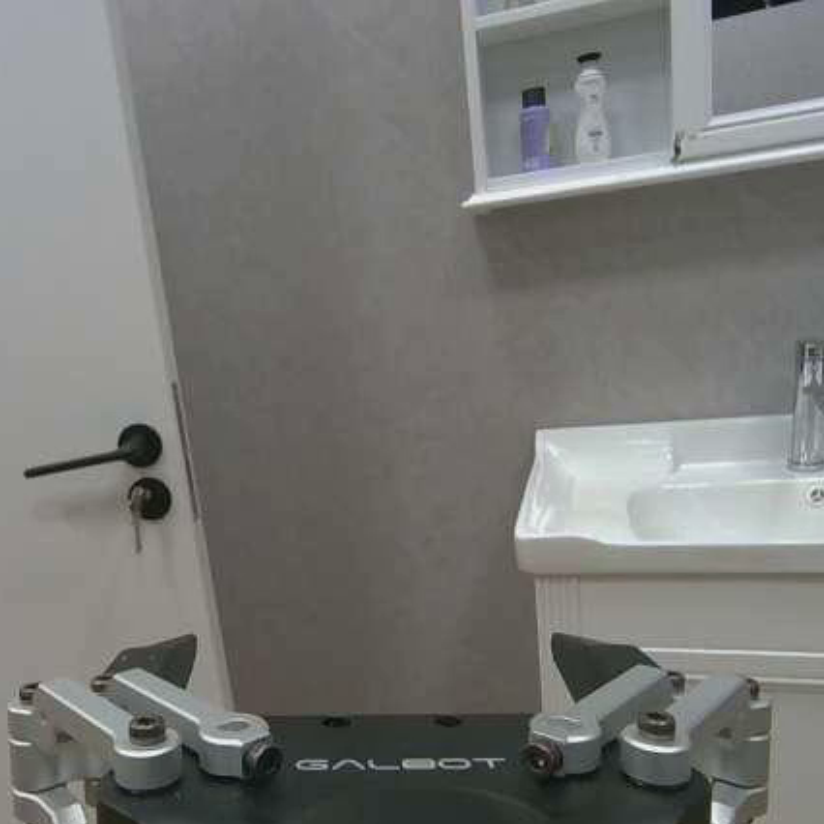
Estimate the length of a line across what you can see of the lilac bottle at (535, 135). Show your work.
True size ≈ 11.9 cm
Edge pixels: (535, 88), (535, 169)
Apparent size = 169 − 88 = 81 px
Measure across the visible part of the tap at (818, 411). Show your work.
True size ≈ 18.9 cm
Edge pixels: (815, 470), (822, 342)
Apparent size = √((822 − 815)² + (470 − 342)²) = 128 px
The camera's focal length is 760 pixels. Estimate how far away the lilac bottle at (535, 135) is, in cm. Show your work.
Distance from the camera = focal length × true size / apparent size = 760 × 11.9 / 81 = 111.7 cm
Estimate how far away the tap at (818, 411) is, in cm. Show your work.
Distance from the camera = focal length × true size / apparent size = 760 × 18.9 / 128 = 112.2 cm
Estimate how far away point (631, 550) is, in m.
0.83
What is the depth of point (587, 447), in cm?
124.1
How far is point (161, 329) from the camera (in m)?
0.80
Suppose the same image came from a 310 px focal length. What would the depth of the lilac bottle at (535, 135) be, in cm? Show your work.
Distance from the camera = focal length × true size / apparent size = 310 × 11.9 / 81 = 45.5 cm
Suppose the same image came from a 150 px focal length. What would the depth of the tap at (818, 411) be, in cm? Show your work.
Distance from the camera = focal length × true size / apparent size = 150 × 18.9 / 128 = 22.1 cm
